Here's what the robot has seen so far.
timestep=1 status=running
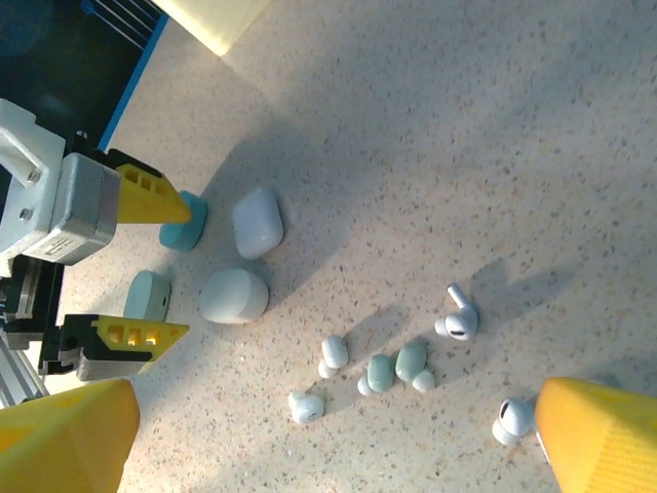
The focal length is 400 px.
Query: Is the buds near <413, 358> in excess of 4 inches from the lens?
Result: Yes.
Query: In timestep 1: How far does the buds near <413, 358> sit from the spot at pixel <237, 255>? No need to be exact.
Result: 8 inches.
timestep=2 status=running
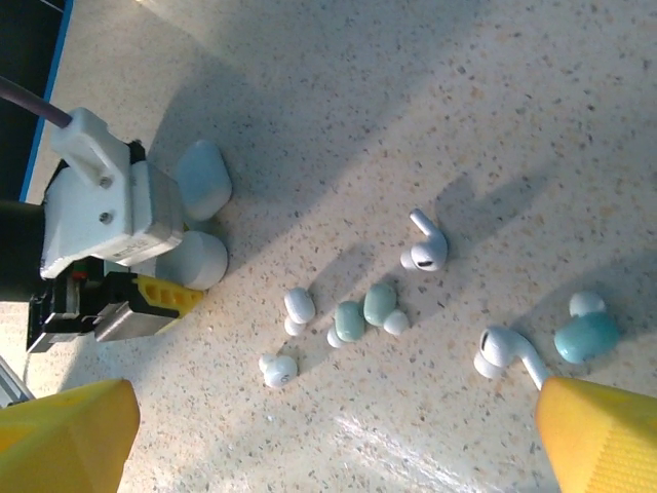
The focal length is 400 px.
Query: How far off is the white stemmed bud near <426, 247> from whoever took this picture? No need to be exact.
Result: 7 inches.
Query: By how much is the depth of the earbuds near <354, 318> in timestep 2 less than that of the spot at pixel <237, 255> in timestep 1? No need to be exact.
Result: 6 inches.
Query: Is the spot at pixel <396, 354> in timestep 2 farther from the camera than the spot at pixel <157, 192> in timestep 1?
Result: No.
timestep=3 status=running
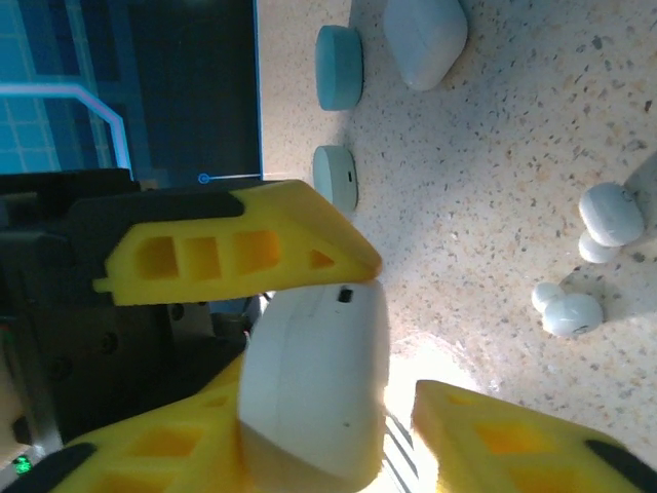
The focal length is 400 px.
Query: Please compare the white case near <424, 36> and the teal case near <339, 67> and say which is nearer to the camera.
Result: The white case.
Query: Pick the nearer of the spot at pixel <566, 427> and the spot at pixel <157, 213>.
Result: The spot at pixel <566, 427>.
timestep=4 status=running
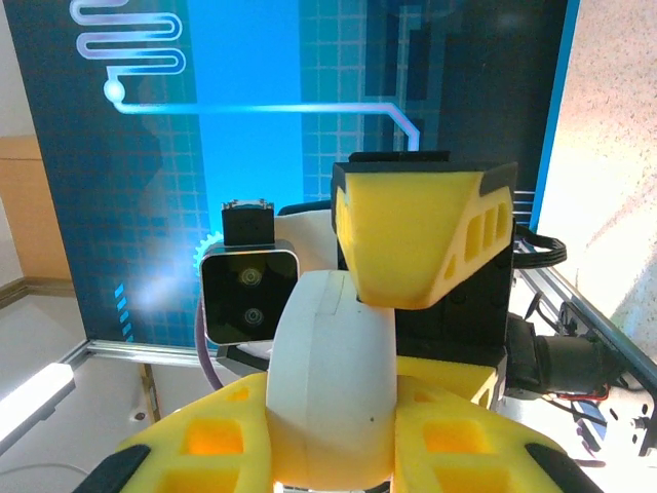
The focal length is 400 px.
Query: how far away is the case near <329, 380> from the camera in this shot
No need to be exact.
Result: 3 inches.
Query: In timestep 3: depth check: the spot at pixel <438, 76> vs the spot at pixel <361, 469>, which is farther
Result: The spot at pixel <438, 76>.
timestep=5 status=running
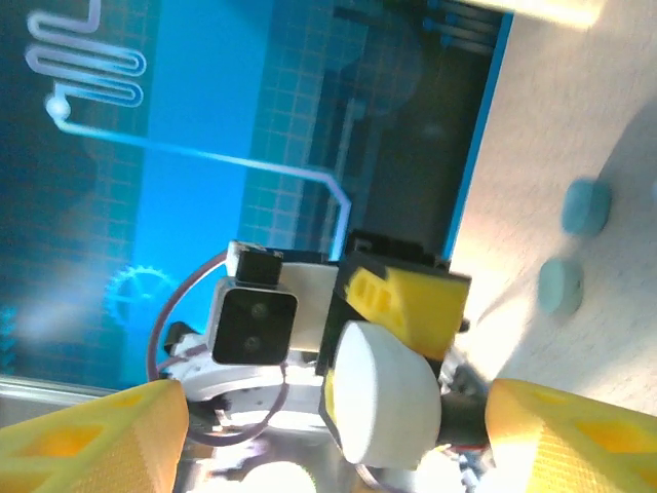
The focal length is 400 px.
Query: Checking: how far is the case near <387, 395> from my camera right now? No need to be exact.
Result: 5 inches.
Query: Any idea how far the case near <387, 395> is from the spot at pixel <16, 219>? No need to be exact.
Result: 35 inches.
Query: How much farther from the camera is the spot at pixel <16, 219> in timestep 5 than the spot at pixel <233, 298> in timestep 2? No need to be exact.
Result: 19 inches.
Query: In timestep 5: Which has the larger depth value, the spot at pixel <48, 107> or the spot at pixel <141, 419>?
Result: The spot at pixel <48, 107>.
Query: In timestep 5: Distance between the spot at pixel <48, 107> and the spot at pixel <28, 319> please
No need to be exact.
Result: 16 inches.
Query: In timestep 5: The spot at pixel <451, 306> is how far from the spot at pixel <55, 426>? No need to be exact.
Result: 5 inches.
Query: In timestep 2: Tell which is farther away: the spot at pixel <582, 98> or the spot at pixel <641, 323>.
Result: The spot at pixel <582, 98>.
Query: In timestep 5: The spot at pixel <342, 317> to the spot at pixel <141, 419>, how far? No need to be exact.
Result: 6 inches.
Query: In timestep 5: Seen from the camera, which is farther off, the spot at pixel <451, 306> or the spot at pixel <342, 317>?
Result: The spot at pixel <342, 317>.
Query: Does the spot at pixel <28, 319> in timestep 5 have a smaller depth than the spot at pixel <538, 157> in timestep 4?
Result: No.
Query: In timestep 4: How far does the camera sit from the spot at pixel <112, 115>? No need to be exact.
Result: 29 inches.
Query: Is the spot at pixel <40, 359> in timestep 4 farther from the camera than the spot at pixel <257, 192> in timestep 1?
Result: Yes.
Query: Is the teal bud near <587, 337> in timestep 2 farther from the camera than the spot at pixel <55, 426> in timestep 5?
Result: Yes.
